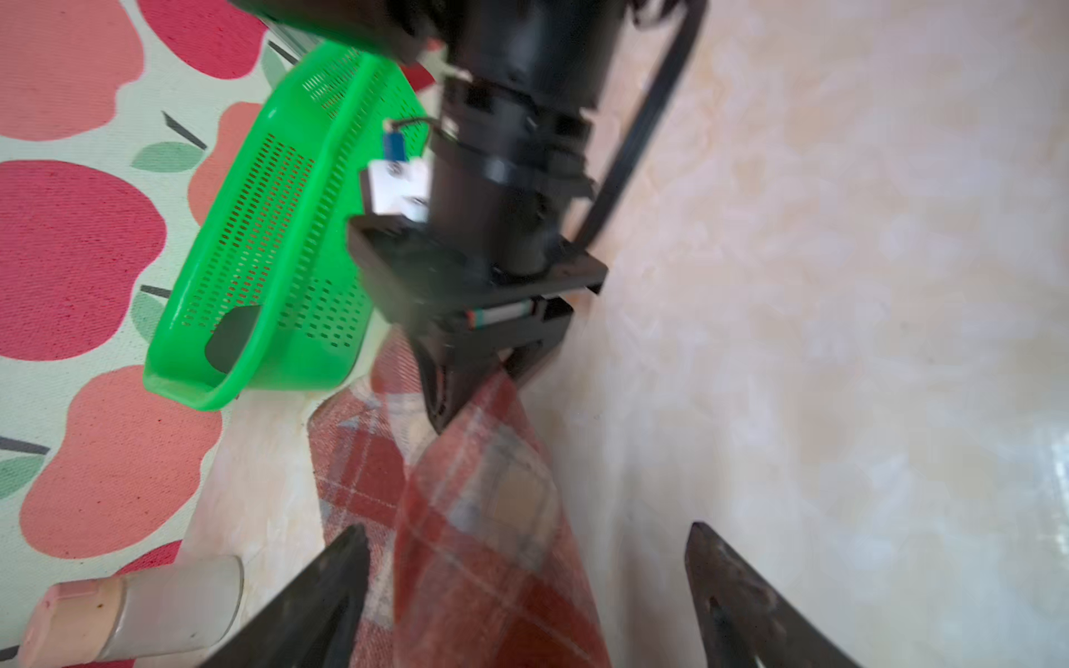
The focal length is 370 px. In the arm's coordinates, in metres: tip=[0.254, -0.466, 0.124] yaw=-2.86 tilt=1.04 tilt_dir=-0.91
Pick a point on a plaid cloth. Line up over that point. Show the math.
Plaid cloth: at (490, 549)
Going straight down, the gripper lands at: (650, 533)
Error right in the image ≈ -0.044 m
Error up in the image ≈ -0.004 m
Image right, in the arm's axes = (cos(yaw), sin(yaw)) = (cos(-2.86), sin(-2.86)) = (-0.961, -0.278)
Image up, in the arm's axes = (-sin(yaw), cos(yaw)) = (0.278, -0.961)
Move = error right · image right + error up · image up = -0.044 · (-0.961, -0.278) + (-0.004) · (0.278, -0.961) = (0.041, 0.016) m
New position = tip + move = (0.254, -0.466) + (0.041, 0.016) = (0.295, -0.450) m
Length of the move = √(0.041² + 0.016²) = 0.044 m
Lined up before the move (within 0.02 m)? 0.044 ≥ 0.02, so no
